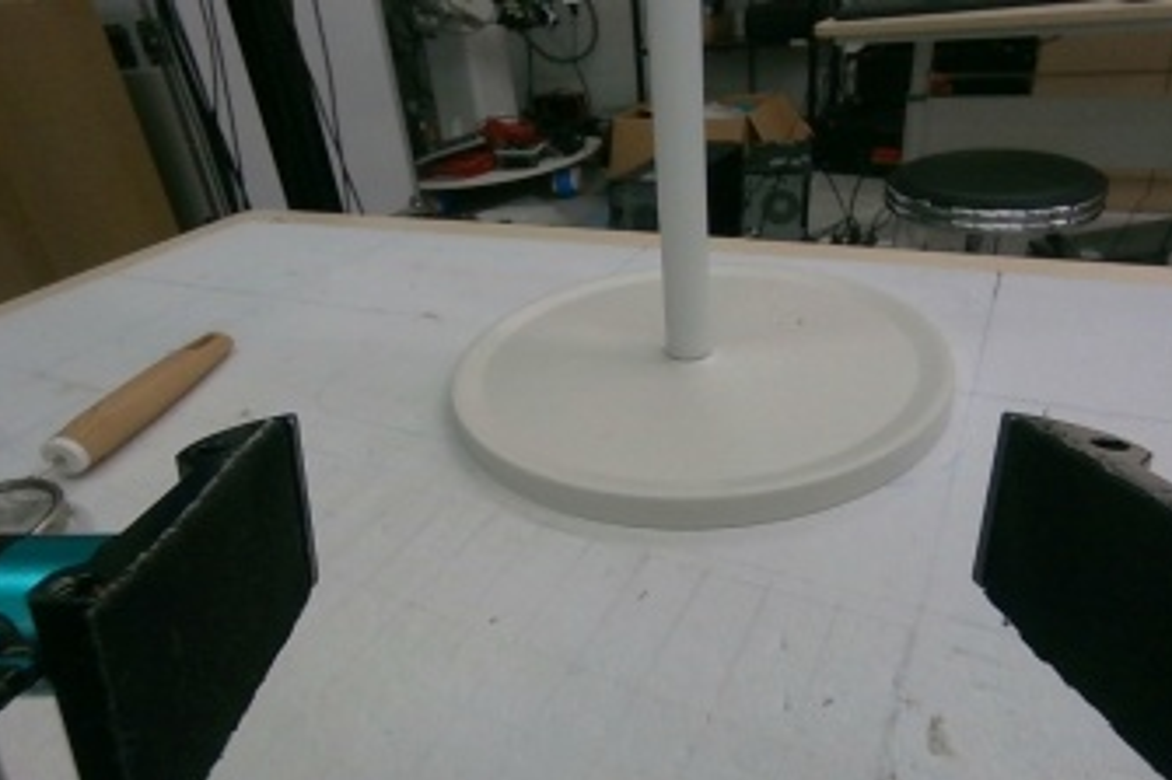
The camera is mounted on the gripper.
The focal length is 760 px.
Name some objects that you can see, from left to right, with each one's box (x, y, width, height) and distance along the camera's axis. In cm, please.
1. white round pole stand: [451, 0, 504, 528]; 29.2 cm
2. brown cardboard box: [609, 94, 203, 84]; 248.0 cm
3. black round stool: [885, 150, 224, 98]; 111.0 cm

